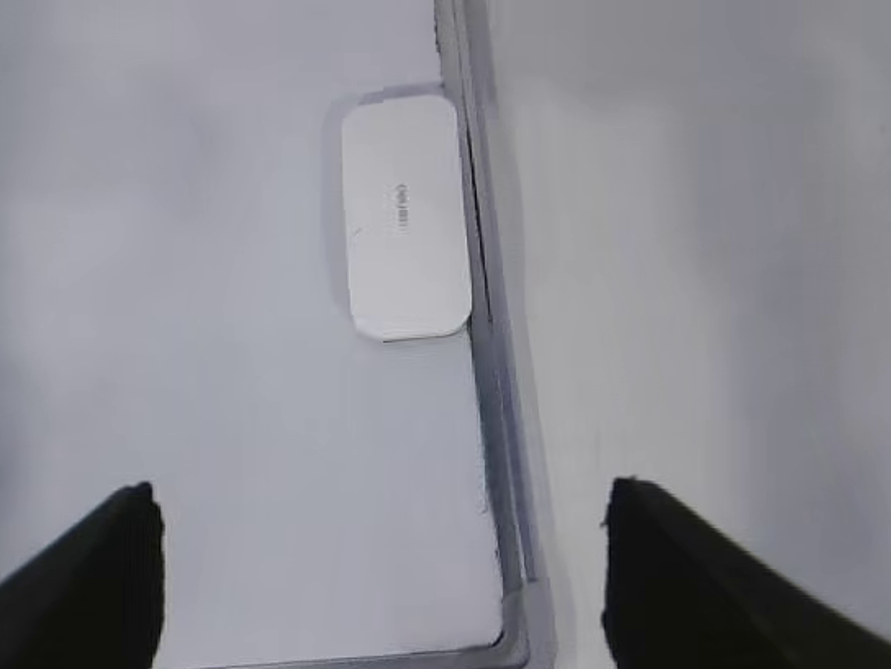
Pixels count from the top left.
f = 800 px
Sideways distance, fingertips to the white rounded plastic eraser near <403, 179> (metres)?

Right 0.019 m

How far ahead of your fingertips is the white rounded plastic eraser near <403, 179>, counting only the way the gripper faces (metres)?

Approx. 0.319 m

